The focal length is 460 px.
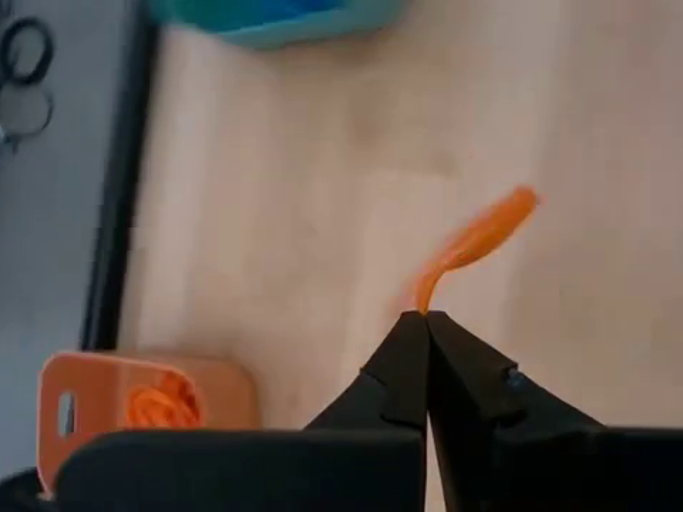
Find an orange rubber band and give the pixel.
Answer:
[475, 238]

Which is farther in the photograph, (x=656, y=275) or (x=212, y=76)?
(x=212, y=76)

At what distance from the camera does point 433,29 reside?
0.28 m

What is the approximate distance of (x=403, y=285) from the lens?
27.7 cm

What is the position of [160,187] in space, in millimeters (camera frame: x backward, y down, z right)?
(-376, -54, -142)

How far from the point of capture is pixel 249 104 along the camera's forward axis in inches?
13.27

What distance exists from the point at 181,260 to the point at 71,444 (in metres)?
0.16

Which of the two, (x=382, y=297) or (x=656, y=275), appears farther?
(x=382, y=297)

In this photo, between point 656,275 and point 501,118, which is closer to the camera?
point 656,275

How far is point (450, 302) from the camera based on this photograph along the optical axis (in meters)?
0.26

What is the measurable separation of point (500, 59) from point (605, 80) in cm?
5.8

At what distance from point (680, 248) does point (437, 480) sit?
181 millimetres

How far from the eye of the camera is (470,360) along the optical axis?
77 millimetres

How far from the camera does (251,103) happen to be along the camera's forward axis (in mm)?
337

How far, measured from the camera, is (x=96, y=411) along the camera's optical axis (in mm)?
368

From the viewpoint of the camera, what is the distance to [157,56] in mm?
382

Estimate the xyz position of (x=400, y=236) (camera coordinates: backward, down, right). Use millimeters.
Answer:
(-279, -12, 36)

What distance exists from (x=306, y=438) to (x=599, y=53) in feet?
0.88
